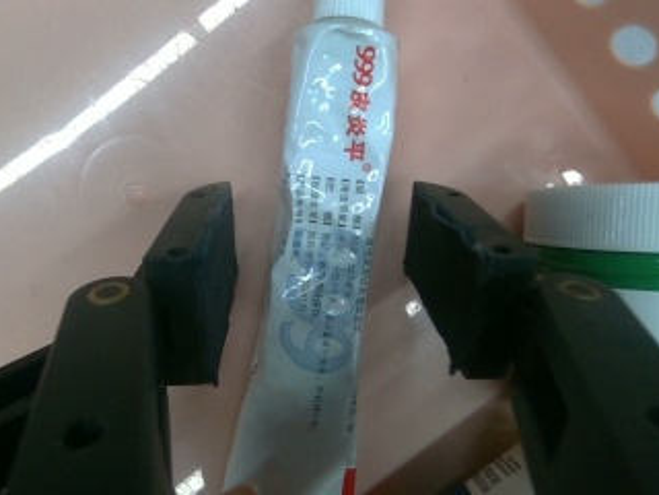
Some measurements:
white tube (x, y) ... (330, 238)
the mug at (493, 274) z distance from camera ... no mug in this image
